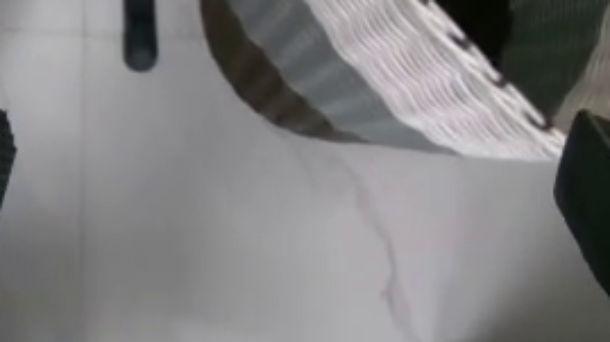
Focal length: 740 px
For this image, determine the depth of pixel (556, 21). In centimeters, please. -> It's about 73.3 centimeters away.
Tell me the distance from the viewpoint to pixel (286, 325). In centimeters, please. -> About 87.2 centimeters.
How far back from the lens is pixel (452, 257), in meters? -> 0.942 meters or so.
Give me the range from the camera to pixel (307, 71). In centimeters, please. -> Somewhere near 67.5 centimeters.
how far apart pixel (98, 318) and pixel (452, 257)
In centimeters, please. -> About 43.8 centimeters, straight-line.
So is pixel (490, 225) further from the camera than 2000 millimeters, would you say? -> no
